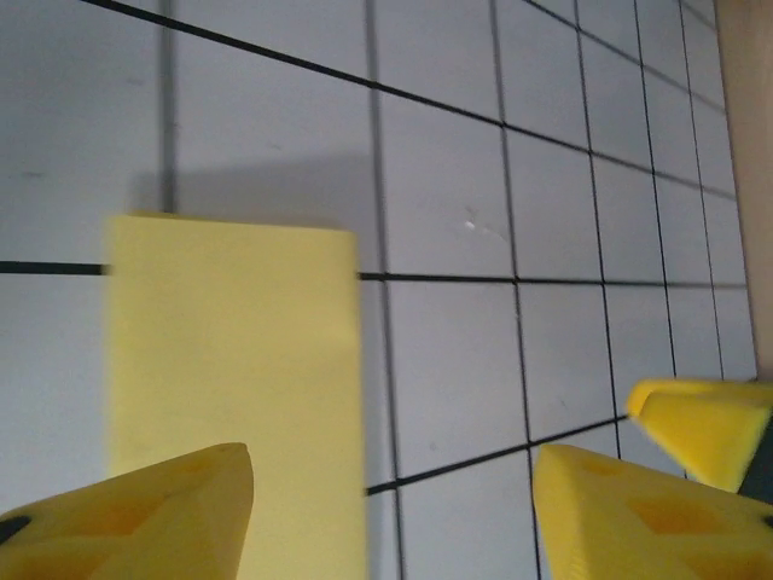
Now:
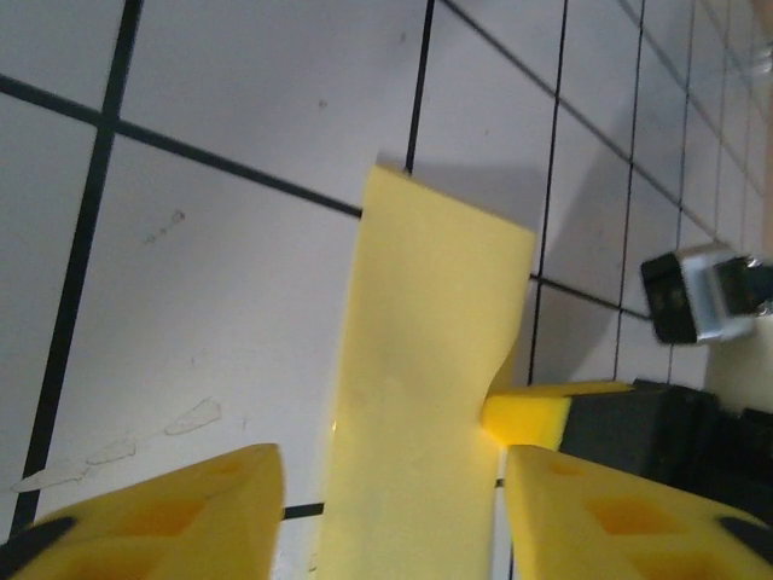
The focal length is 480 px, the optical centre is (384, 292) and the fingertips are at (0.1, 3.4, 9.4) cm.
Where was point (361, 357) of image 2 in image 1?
[135, 411]
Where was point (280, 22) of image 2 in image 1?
out of view
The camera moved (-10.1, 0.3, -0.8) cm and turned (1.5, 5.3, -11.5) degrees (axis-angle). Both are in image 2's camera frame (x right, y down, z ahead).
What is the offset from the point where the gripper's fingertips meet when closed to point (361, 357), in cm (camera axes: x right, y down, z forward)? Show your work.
Same point in image 1: (135, 411)
Lens distortion: small
Corrected for the turn = (135, 411) rotated by (-1.5, -5.3, 11.5) degrees = (52, 371)
Parallax in x = 52 - 361 = -309 px
Pixels from centre = 52 - 384 = -332 px
Depth = (focal length * move right - pixels from centre * move ahead) / parallax = (480 * (-10.1) - (-332) * (-0.8)) / (-309) = (-4848 - 265.6) / (-309) = -5113.6 / (-309) = 16.5 cm
Right of the camera = (x - centre x) * depth / focal length = (361 - 384) * 16.5 / 480 = -0.8 cm
Down from the camera = (y - centre y) * depth / focal length = (357 - 292) * 16.5 / 480 = 2.2 cm
Offset = (right, down, depth) - fingertips = (-0.8, 2.2, 16.5) - (0.1, 3.4, 9.4) = (-0.9, -1.2, 7.1) cm
Would the fingertips close on that exact spot? no
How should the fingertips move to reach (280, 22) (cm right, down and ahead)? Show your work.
Same point in image 1: out of view, so can't triangulate
Depth by eye ≈ 14.6 cm
Right of the camera = (x - centre x) * depth / focal length = (280 - 384) * 14.6 / 480 = -3.2 cm
Down from the camera = (y - centre y) * depth / focal length = (22 - 292) * 14.6 / 480 = -8.2 cm
Offset = (right, down, depth) - fingertips = (-3.2, -8.2, 14.6) - (0.1, 3.4, 9.4) = (-3.3, -11.6, 5.2) cm
Would the fingertips close on that exact spot? no
